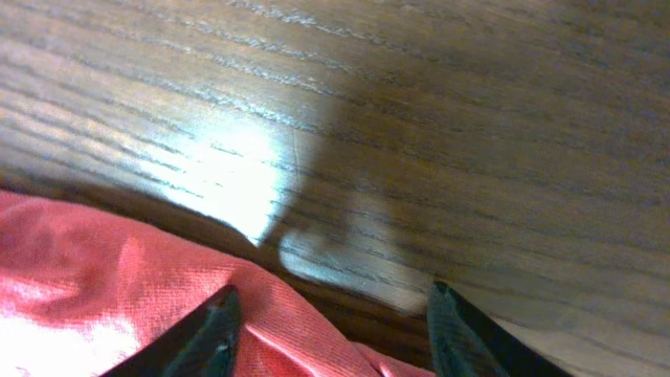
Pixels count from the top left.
> If I'm the end effector, what's the offset to the coral-red garment at pixel [106, 279] from my fingertips? A rough figure will do. Say it as you would aloud.
Left sixty-four millimetres; up eight millimetres; forward four millimetres.
